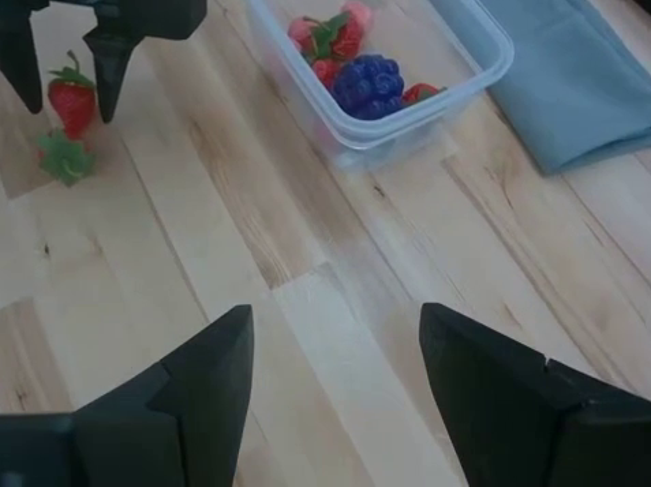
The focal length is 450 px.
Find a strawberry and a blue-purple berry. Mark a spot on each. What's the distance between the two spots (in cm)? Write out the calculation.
Strawberry: at (66, 157), depth ≈ 29.6 cm
Blue-purple berry: at (369, 83), depth ≈ 29.2 cm
Difference in the image plane ≈ 20.8 cm
Depth difference = 29.6 − 29.2 = 0.4 cm
Straight-line distance = √(difference in the image plane² + depth difference²) = √(20.8² + 0.4²) = 20.8 cm
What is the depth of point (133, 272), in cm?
29.4
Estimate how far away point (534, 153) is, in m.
0.325
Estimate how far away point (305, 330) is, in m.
0.283
